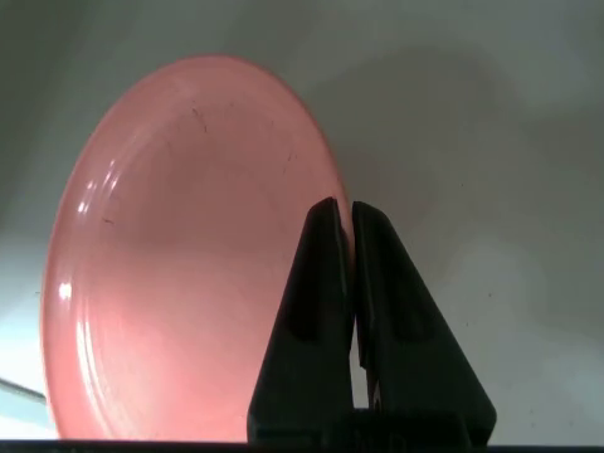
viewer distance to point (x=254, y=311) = 15.2 cm
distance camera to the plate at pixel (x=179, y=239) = 17.8 cm
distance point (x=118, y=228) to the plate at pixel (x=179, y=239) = 3.6 cm
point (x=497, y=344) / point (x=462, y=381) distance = 13.6 cm
